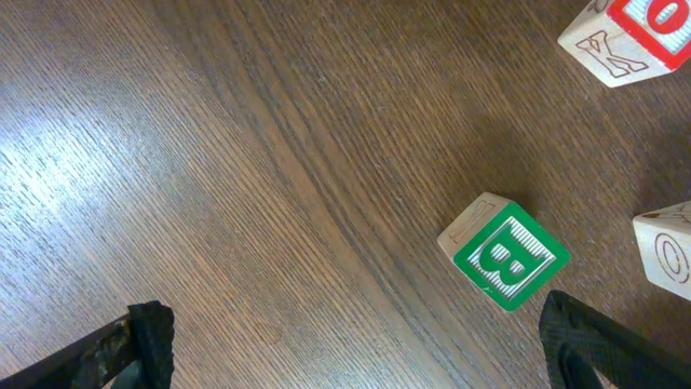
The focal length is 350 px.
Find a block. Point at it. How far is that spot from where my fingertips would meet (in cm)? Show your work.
Where the fingertips would meet: at (342, 319), depth ~ 9.5 cm
Block: at (498, 244), depth ~ 12.4 cm
Forward = object depth - fingertip depth = 12.4 - 9.5 = 2.9 cm
Right of the fingertips ~ 5.5 cm
Down from the fingertips ~ -1.6 cm
Total distance = sqrt(forward**2 + right**2 + down**2) = sqrt(2.9**2 + 5.5**2 + (-1.6)**2) = 6.4 cm
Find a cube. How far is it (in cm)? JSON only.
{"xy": [661, 226], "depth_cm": 13.3}
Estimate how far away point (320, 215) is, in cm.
16.0
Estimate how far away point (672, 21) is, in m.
0.11
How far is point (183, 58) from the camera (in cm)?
15.7
